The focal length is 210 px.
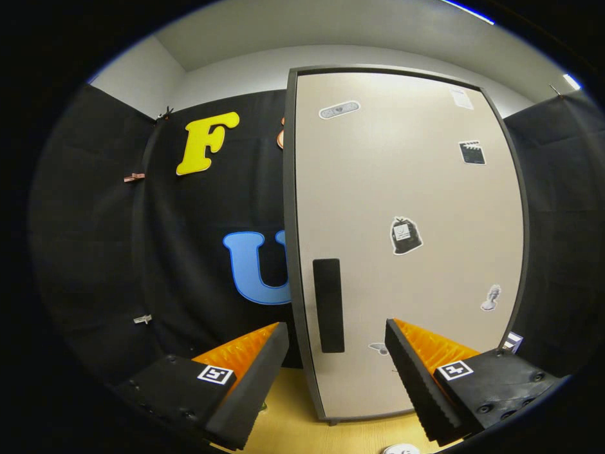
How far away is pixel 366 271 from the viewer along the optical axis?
0.855 ft

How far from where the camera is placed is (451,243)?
238mm

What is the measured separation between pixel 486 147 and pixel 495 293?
0.285 metres

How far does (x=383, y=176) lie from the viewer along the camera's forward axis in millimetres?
258

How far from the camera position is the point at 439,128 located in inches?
9.51

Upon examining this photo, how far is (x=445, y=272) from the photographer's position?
239 millimetres

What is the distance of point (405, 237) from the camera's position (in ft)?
0.822

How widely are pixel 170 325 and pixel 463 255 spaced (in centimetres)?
101.8

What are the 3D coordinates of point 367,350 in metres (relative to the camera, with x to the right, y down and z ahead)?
(0.092, 0.216, 0.258)

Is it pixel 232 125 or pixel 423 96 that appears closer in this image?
pixel 423 96

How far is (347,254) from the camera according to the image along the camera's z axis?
26.6 cm

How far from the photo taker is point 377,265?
25.8cm

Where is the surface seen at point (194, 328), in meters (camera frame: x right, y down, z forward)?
(-0.464, 0.456, 0.686)

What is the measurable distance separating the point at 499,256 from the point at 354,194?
10.38 inches

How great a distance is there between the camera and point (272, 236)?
0.708m

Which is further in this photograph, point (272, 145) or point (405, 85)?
point (272, 145)

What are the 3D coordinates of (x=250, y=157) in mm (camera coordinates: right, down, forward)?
(-204, -296, 738)

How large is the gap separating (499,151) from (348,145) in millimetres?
272

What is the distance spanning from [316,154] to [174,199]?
2.308 ft

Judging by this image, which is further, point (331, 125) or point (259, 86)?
point (259, 86)

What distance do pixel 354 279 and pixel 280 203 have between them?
0.496 m
